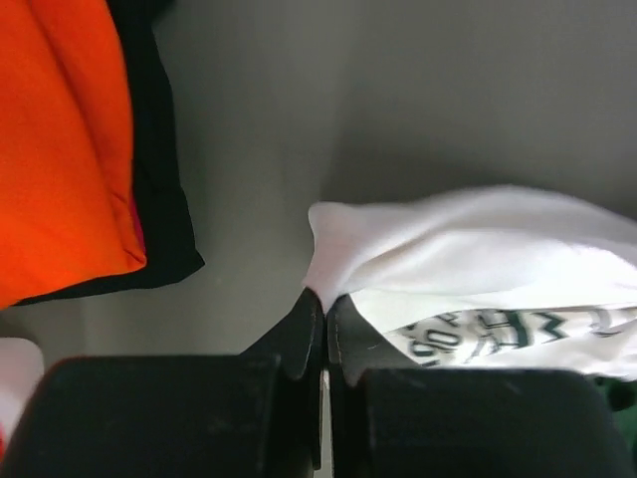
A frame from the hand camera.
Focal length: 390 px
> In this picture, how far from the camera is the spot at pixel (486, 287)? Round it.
26cm.
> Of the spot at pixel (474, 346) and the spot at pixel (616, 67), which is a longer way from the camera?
The spot at pixel (616, 67).
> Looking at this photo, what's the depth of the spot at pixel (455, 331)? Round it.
27cm.
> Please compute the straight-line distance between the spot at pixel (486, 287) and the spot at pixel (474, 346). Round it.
5cm.
